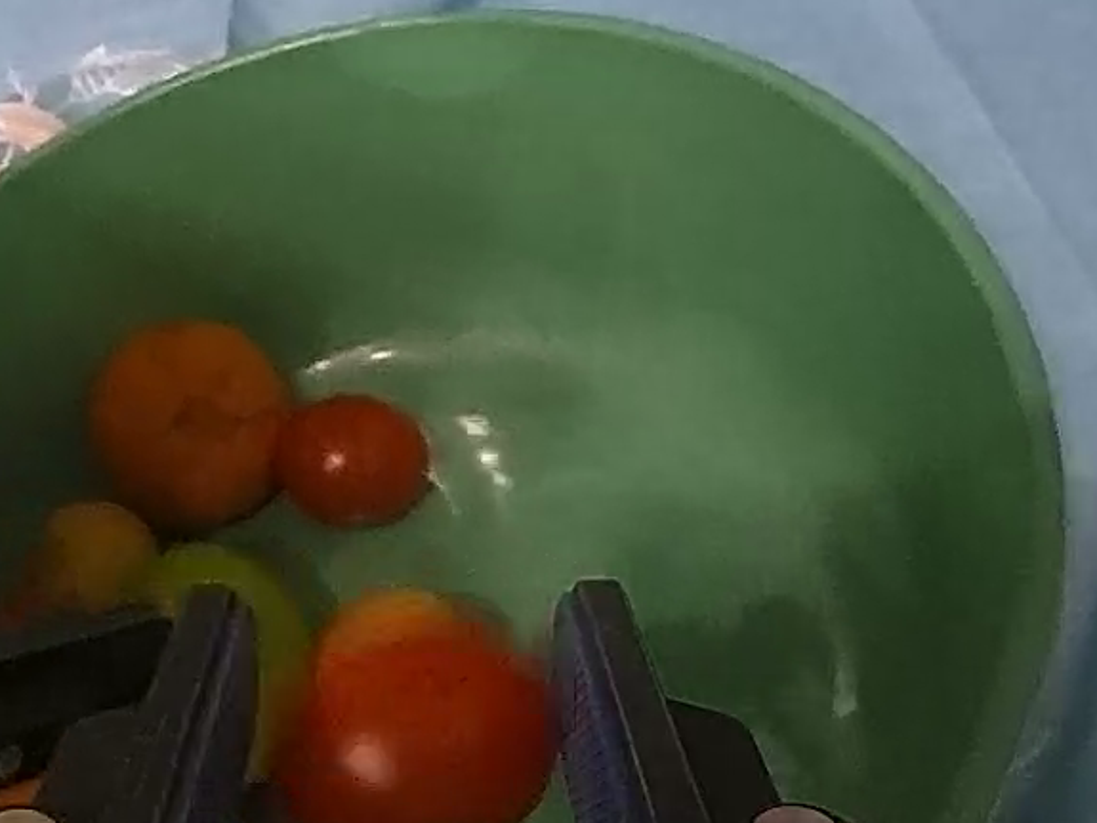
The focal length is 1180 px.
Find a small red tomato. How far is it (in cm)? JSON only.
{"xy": [351, 464], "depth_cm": 22.4}
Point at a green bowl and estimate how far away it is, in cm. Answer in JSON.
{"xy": [703, 352], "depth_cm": 21.9}
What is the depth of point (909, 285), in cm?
16.3
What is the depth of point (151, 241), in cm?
23.7
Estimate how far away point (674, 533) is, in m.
0.21
